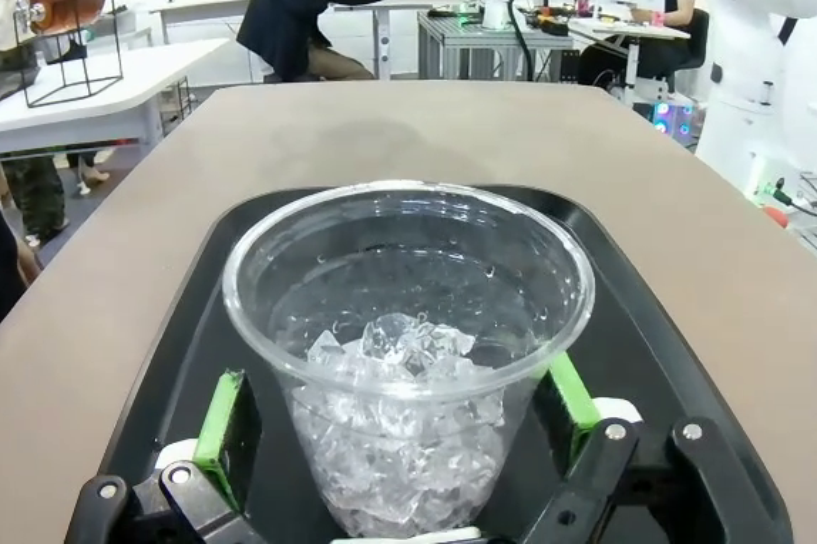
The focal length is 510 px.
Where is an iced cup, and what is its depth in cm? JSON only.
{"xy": [409, 308], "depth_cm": 17.6}
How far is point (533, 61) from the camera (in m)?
2.28
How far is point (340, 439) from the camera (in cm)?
11.3
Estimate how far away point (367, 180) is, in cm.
43.3
